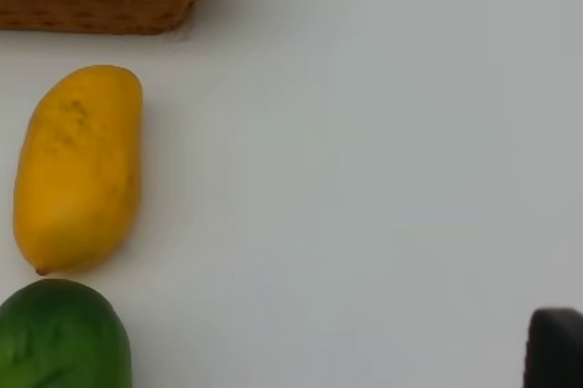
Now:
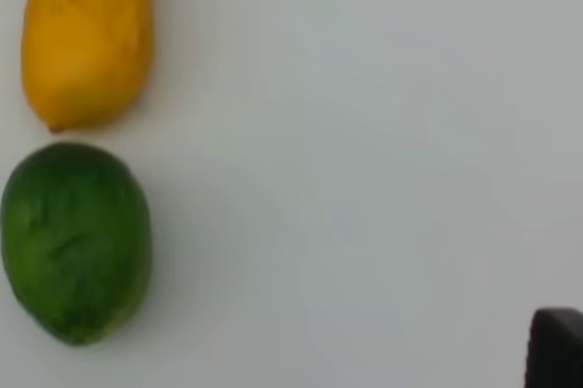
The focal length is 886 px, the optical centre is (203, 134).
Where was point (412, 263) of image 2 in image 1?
out of view
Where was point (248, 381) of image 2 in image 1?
out of view
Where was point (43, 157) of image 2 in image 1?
[30, 292]
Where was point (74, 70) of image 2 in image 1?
[64, 209]
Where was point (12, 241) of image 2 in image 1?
out of view
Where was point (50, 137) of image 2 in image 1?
[37, 277]
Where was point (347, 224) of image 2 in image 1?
[331, 369]
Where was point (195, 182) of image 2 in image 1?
[179, 324]
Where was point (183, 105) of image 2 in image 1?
[170, 248]
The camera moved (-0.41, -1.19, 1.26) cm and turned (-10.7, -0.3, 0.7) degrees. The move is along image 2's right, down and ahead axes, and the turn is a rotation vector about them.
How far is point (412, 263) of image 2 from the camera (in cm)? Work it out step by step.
Match in image 1: out of view, so can't triangulate
Depth ≈ 37.9 cm
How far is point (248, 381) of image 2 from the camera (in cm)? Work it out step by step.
Match in image 1: out of view, so can't triangulate
Depth ≈ 35.8 cm
